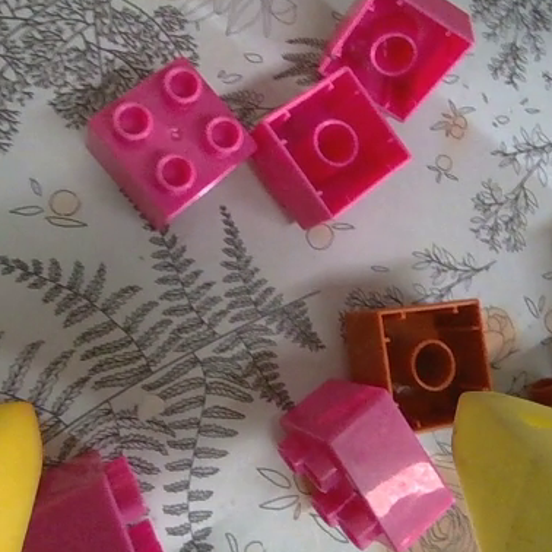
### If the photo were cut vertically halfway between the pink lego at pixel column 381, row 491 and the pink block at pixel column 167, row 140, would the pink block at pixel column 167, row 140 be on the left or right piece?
Left.

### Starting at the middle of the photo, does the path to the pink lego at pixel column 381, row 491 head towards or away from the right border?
Towards.

